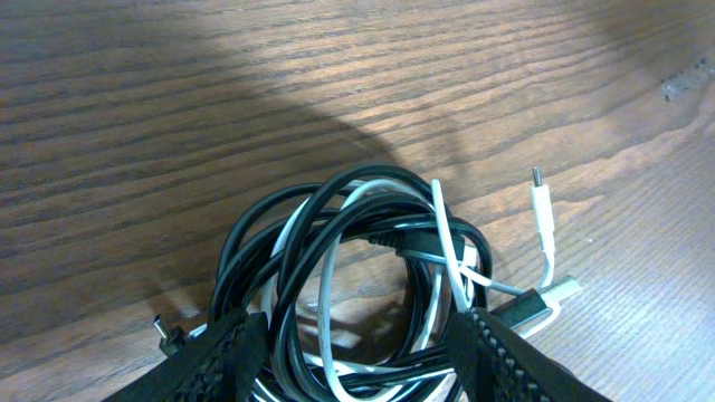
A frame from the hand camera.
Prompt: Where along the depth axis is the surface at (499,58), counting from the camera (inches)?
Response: The depth is 7.6 inches.

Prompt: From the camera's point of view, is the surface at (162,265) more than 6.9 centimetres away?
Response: yes

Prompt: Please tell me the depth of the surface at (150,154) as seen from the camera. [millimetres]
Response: Estimated at 121 millimetres.

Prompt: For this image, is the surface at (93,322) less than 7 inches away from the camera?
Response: yes

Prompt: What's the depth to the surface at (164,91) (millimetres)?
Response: It's roughly 124 millimetres from the lens.

